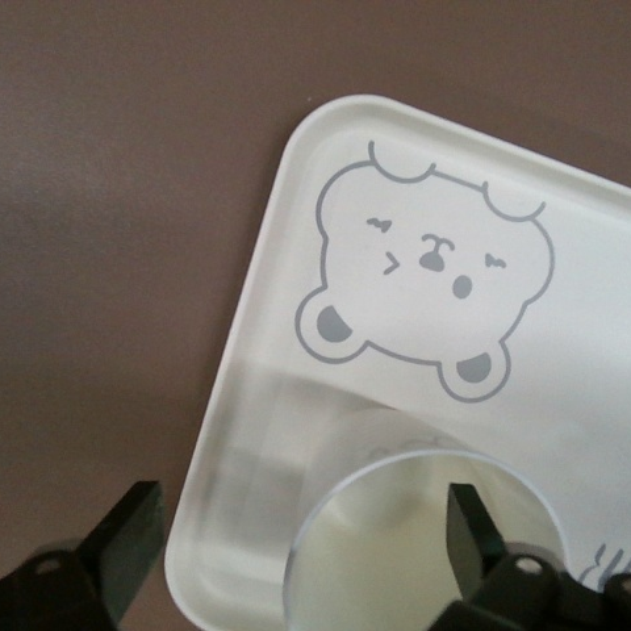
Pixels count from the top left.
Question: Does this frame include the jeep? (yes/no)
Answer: No.

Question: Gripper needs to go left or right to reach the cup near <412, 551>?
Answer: Should be right.

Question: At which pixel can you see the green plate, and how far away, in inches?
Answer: I can't see the green plate here.

